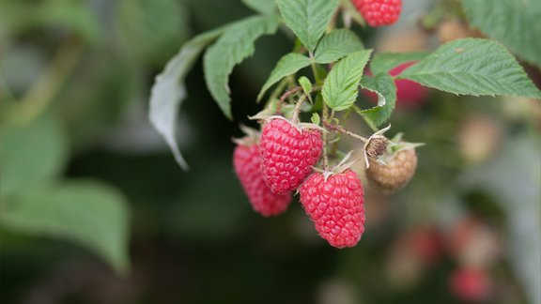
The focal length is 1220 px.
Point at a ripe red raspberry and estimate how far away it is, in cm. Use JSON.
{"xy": [335, 206], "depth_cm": 35.0}
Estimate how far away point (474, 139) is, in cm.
53.7
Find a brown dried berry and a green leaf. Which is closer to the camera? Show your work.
Brown dried berry: pixel (393, 171), depth ≈ 36.5 cm
Green leaf: pixel (175, 89), depth ≈ 42.5 cm
Compare the depths: 36.5 < 42.5
Closer: brown dried berry
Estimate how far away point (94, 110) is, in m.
0.622
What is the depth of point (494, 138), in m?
0.546
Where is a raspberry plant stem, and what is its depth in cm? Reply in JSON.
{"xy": [325, 136], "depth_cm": 35.3}
